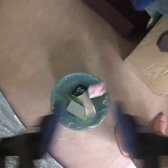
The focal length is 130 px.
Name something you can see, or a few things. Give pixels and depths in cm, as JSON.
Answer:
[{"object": "round teal trash bin", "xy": [80, 101], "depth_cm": 68.9}, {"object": "pink wrapper", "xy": [97, 89], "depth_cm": 57.0}]

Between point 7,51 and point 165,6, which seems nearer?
point 165,6

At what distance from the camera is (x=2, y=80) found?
0.774m

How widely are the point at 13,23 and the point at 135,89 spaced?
107.1 cm

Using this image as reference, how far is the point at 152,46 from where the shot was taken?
512 millimetres

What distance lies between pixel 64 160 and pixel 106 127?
1.103 ft

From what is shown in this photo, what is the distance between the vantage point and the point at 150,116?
2.595 feet

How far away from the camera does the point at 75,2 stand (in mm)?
928

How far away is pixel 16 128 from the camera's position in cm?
55.7

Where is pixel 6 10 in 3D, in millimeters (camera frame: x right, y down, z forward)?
(-716, -650, 895)

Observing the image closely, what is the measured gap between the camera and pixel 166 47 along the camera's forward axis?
0.070 meters

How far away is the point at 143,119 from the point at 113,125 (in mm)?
216

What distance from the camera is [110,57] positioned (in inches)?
33.52

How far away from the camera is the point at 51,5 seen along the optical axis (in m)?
0.915

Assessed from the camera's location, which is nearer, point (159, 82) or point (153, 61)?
point (153, 61)

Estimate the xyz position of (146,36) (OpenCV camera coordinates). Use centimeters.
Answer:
(28.1, -21.2, 51.2)

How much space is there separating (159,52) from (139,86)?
357 mm
